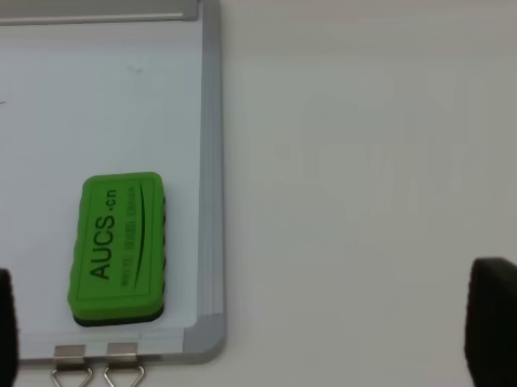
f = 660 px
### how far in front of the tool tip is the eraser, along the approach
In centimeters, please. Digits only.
26.4

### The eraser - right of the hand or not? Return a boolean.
False

